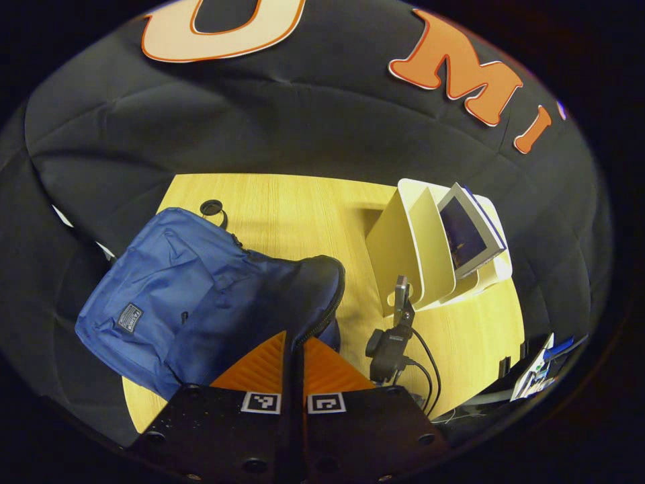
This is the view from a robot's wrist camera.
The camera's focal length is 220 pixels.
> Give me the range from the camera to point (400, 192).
39.4 centimeters
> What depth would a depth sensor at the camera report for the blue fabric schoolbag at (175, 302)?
24.0 centimeters
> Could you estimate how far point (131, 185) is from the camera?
39.6 centimeters
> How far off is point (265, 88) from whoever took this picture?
29.6 centimeters
